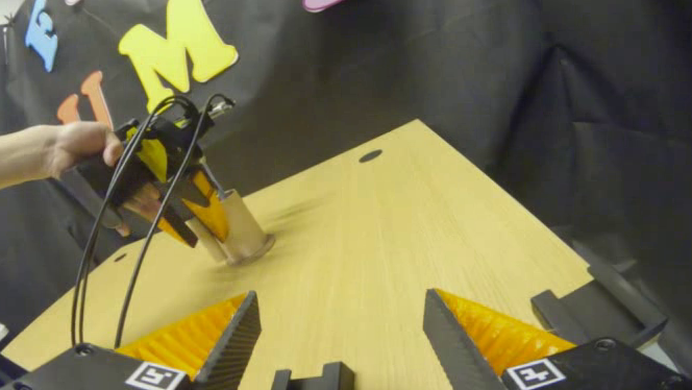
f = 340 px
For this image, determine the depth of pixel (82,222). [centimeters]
106.1 centimeters
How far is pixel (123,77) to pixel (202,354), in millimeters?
1076 millimeters
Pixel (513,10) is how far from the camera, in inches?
23.1 inches
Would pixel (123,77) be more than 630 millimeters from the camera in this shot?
yes
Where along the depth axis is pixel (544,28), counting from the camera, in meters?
0.587 meters
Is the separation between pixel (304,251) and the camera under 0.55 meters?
yes
